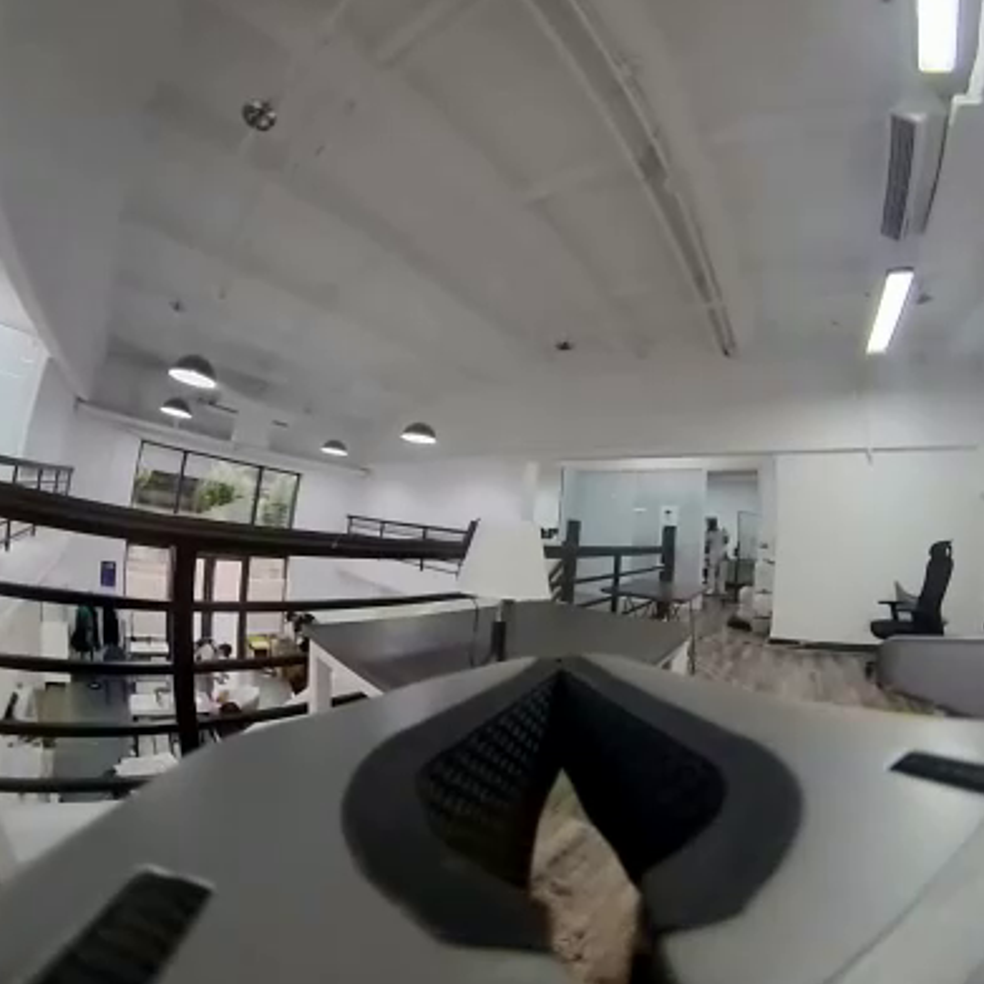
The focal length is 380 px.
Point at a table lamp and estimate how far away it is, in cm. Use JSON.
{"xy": [502, 567], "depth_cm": 77.0}
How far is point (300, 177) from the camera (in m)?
2.310
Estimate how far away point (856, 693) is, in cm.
210.7
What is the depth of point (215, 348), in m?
4.797
